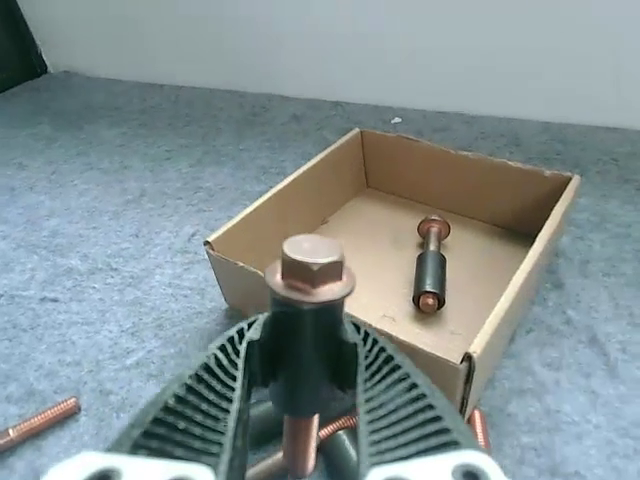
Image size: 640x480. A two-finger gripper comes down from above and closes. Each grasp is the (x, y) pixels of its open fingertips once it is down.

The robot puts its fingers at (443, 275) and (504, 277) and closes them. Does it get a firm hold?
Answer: No

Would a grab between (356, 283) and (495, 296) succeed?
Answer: No

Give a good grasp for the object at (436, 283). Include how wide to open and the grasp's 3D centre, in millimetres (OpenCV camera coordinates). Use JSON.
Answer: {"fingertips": [[395, 287], [464, 293]], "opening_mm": 39, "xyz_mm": [58, 29, 265]}

